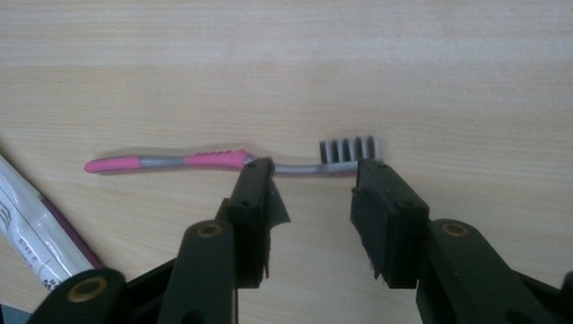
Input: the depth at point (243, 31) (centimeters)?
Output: 15.8 cm
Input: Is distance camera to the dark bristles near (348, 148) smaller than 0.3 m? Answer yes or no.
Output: yes
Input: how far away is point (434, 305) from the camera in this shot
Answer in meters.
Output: 0.063 m
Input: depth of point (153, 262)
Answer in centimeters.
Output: 19.7 cm
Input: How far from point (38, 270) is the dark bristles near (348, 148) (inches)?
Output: 8.3 in
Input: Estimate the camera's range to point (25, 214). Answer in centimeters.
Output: 19.6 cm
